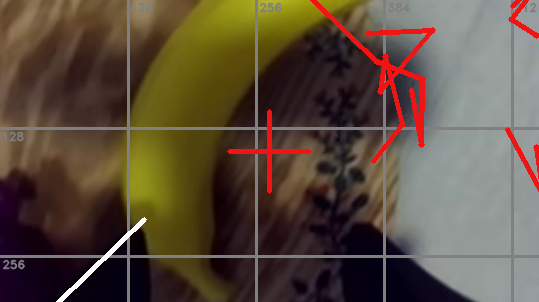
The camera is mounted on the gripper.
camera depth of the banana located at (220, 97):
18 centimetres
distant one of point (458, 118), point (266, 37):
point (458, 118)
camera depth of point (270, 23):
17 centimetres
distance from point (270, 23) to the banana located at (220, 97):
3 centimetres
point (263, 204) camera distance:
21 centimetres
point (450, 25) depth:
20 centimetres
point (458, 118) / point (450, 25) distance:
4 centimetres
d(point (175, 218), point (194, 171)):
2 centimetres
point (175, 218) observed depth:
19 centimetres
